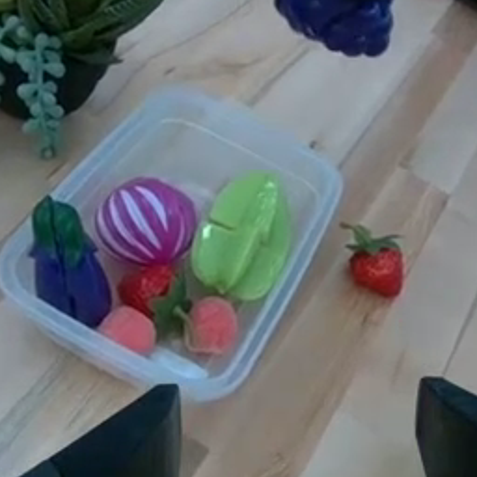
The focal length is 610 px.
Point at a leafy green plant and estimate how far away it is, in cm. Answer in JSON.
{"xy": [88, 0], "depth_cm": 31.9}
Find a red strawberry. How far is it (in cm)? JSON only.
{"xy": [146, 286], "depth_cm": 29.7}
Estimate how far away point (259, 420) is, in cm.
30.7
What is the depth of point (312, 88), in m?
0.47
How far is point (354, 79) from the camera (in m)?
0.49
